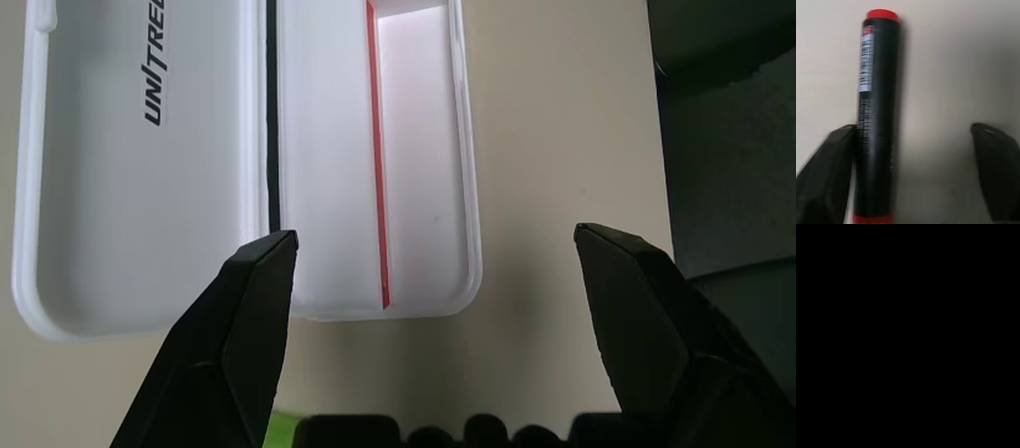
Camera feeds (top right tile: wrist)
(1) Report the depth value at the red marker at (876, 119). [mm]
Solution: roughly 112 millimeters
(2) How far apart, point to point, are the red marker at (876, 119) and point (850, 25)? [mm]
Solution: roughly 50 millimeters
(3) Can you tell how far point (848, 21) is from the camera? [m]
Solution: roughly 0.123 meters
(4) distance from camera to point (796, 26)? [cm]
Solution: roughly 12.4 centimeters
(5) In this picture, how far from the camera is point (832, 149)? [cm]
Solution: roughly 9.0 centimeters
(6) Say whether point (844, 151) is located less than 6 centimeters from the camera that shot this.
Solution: no
